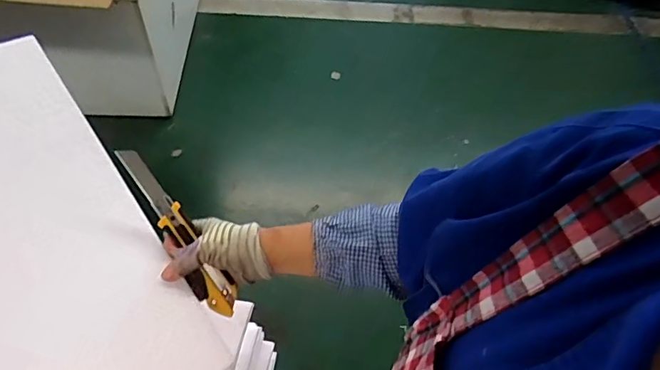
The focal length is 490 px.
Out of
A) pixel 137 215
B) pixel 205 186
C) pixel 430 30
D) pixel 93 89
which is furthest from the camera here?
pixel 430 30

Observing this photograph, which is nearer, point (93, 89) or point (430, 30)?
point (93, 89)

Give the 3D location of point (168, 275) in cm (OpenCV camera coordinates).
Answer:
(-17.2, 9.7, 52.1)

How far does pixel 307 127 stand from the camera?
2140 millimetres

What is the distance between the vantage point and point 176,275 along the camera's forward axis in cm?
52.2

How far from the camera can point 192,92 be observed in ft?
6.653

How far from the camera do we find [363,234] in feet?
1.600

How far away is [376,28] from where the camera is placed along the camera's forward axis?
2.689 m

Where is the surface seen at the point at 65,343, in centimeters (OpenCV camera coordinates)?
(-35.1, 21.1, 64.8)

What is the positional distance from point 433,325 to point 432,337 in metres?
0.012

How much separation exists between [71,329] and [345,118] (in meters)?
1.678

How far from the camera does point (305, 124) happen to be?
84.56 inches

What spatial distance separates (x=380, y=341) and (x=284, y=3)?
1735mm

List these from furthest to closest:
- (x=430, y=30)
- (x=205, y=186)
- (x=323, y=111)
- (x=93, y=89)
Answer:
(x=430, y=30)
(x=323, y=111)
(x=205, y=186)
(x=93, y=89)

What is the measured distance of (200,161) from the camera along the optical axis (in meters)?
1.990

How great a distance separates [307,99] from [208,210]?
2.187 ft

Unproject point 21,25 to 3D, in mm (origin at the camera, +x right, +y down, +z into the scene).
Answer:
(-922, -478, 1456)

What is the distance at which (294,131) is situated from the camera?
6.903ft

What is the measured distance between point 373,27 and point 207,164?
1284 millimetres

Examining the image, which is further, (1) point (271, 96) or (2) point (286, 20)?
(2) point (286, 20)

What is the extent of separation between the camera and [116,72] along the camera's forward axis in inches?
67.18

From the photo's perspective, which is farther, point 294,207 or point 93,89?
point 294,207

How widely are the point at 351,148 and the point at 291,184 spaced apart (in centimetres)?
30.3
